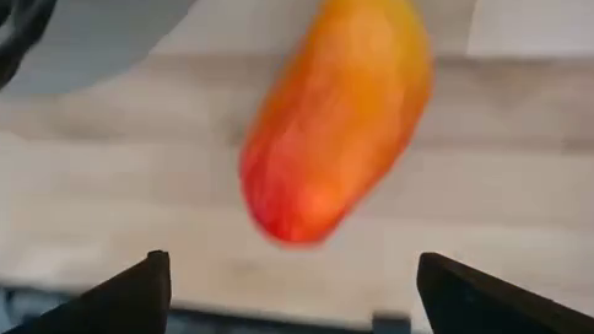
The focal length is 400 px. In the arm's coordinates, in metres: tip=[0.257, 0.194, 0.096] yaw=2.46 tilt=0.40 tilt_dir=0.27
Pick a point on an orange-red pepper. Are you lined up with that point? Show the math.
Orange-red pepper: at (334, 110)
Where the gripper would land: (325, 169)
Gap right in the image ≈ 0.001 m
Gap up in the image ≈ 0.021 m
Image right, in the arm's axes = (cos(yaw), sin(yaw)) = (cos(2.46), sin(2.46)) = (-0.777, 0.630)
Image up, in the arm's axes = (-sin(yaw), cos(yaw)) = (-0.630, -0.777)
Move = gap right × image right + gap up × image up = 0.001 × (-0.777, 0.630) + 0.021 × (-0.630, -0.777) = (-0.014, -0.016) m
Target = tip + move = (0.257, 0.194) + (-0.014, -0.016) = (0.243, 0.178) m
Distance to move = √((-0.014)² + (-0.016)²) = 0.021 m
Lined up (within 0.02 m)? 0.021 ≥ 0.02, so no
